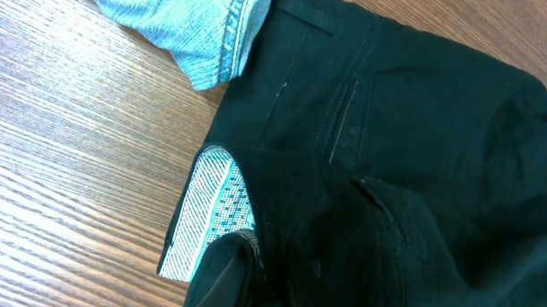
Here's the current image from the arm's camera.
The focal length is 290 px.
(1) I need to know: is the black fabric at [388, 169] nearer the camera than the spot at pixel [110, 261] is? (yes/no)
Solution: no
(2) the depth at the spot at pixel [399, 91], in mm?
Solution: The spot at pixel [399, 91] sits about 231 millimeters away.
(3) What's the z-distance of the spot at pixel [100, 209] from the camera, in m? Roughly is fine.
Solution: That's 0.19 meters.
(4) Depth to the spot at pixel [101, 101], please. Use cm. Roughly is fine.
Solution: That's 19 centimeters.
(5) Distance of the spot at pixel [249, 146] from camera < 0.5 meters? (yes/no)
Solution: yes
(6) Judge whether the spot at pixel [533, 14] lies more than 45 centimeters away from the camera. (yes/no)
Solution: no
